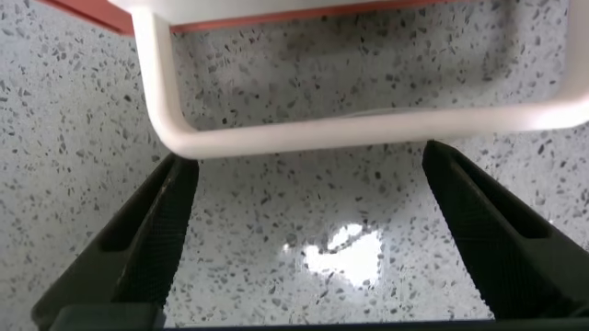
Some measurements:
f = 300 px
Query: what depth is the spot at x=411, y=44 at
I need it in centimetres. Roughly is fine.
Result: ~14cm
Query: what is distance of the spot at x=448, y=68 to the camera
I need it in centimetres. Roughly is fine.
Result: ~14cm
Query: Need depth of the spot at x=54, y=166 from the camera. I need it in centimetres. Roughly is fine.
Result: ~15cm
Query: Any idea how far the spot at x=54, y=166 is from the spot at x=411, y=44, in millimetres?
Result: ~188mm
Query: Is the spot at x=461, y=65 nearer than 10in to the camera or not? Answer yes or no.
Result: yes
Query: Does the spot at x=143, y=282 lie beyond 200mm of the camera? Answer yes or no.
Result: no
